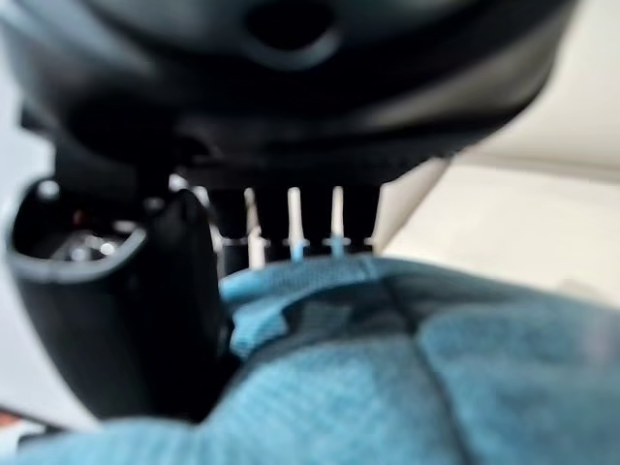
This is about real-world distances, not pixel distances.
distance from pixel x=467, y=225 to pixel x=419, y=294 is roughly 50.9 cm
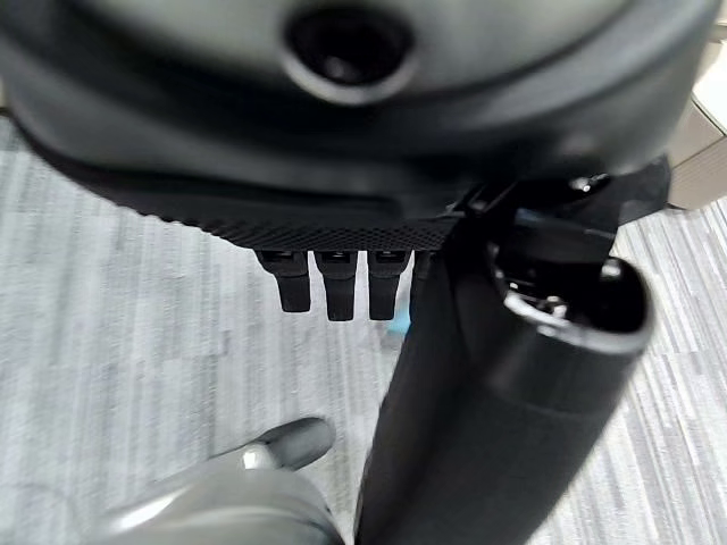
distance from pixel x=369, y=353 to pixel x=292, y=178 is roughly 63.7 cm
